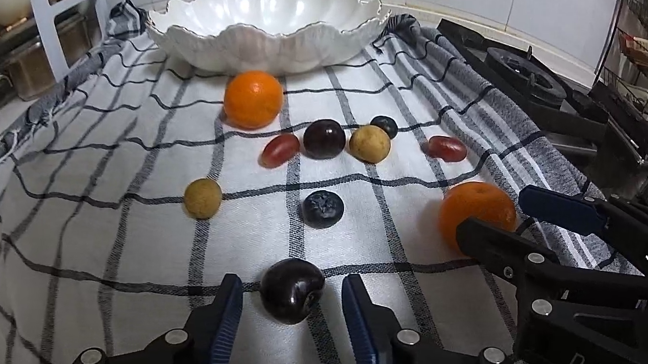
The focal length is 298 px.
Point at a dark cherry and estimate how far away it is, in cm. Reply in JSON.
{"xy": [292, 297], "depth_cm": 11.9}
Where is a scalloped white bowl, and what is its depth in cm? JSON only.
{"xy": [266, 22], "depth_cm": 38.0}
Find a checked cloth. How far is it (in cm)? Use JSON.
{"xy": [102, 215], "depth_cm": 16.6}
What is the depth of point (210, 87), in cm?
26.9
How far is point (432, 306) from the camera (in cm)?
13.3
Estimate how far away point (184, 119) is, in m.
0.232
